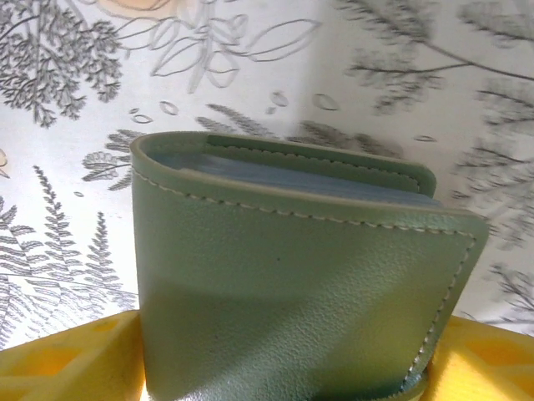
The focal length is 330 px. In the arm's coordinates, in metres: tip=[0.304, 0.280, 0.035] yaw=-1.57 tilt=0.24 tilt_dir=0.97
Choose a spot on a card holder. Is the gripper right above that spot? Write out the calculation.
Card holder: pixel (292, 292)
Going straight down, the gripper lands at: (273, 324)
Error right in the picture: about 0.008 m
Error up in the picture: about 0.027 m
Picture right, in the arm's axes = (cos(yaw), sin(yaw)) = (cos(-1.57), sin(-1.57)) = (0.001, -1.000)
Picture up, in the arm's axes = (-sin(yaw), cos(yaw)) = (1.000, 0.001)
Move = error right * picture right + error up * picture up = 0.008 * (0.001, -1.000) + 0.027 * (1.000, 0.001) = (0.027, -0.008) m
Target = tip + move = (0.304, 0.280) + (0.027, -0.008) = (0.331, 0.272) m
Length of the move = sqrt(0.027^2 + (-0.008)^2) = 0.028 m
Lined up (within 0.02 m)? 0.028 >= 0.02, so no
